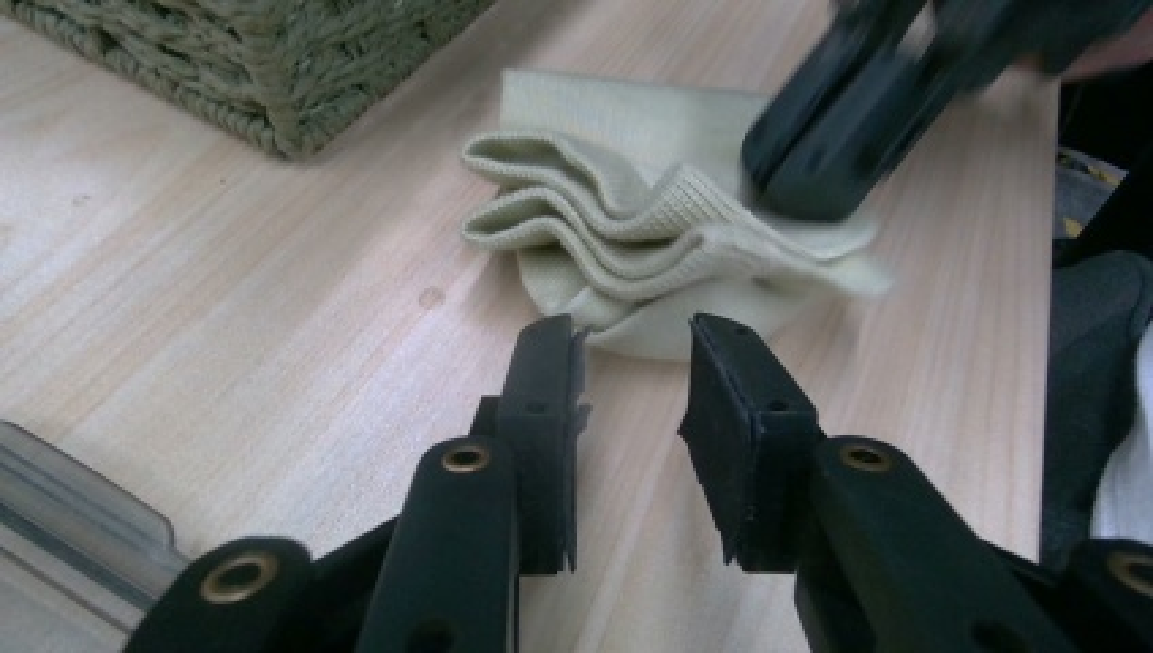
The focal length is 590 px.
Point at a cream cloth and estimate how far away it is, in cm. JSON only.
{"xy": [634, 235], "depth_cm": 10.5}
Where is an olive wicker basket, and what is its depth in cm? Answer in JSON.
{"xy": [273, 66], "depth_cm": 12.8}
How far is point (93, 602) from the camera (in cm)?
9.8
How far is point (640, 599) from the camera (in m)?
0.11
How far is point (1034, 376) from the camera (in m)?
0.16
